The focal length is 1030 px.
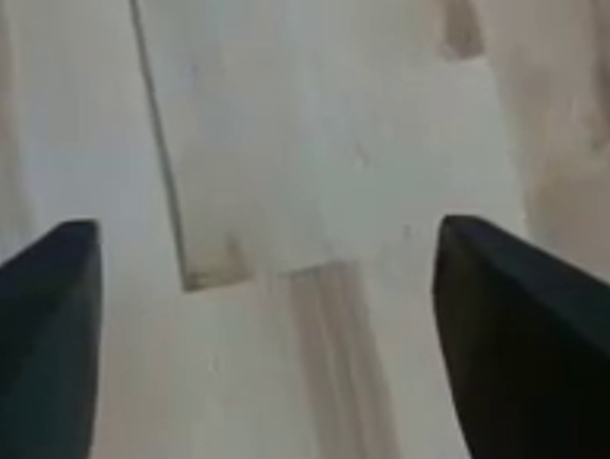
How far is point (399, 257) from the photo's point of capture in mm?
262

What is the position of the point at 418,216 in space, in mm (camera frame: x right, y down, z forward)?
(28, -4, 263)

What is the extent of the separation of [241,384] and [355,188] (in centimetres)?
5.6

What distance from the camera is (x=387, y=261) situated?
261mm

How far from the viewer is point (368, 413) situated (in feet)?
0.85

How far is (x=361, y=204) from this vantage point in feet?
0.86

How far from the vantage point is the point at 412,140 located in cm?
26.4

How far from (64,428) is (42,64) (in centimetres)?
18.1

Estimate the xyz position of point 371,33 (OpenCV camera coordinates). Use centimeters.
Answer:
(1.7, -5.0, 26.4)

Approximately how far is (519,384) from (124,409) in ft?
0.58

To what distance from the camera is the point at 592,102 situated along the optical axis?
0.27 meters

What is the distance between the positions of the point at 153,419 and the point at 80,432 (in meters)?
0.16

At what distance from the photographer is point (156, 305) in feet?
0.84

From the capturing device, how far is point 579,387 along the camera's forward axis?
81mm

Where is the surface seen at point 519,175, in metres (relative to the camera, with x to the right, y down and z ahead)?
(0.053, -0.014, 0.266)

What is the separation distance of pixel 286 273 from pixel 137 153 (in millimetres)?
47

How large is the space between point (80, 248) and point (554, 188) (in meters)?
0.19

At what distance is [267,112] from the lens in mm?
260
